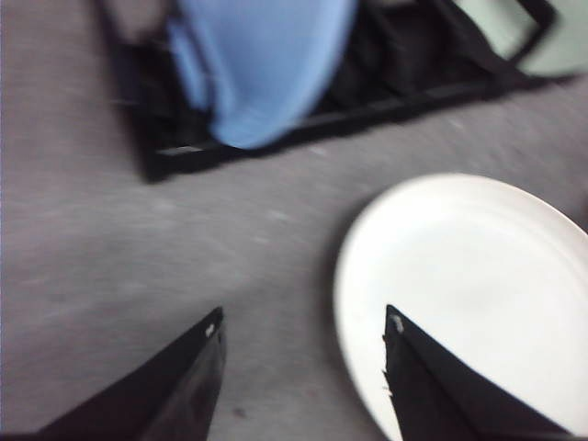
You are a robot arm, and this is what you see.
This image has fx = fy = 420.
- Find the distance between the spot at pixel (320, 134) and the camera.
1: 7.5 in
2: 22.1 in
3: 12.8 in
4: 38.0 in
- 3
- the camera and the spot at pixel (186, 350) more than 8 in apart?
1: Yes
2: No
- 2
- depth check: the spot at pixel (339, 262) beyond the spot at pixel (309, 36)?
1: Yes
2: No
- 1
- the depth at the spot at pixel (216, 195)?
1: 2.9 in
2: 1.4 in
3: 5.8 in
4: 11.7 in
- 4
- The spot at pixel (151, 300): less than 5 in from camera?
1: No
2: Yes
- 1
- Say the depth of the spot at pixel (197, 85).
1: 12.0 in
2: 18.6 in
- 1
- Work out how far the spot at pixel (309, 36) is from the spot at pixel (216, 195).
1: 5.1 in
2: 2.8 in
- 1
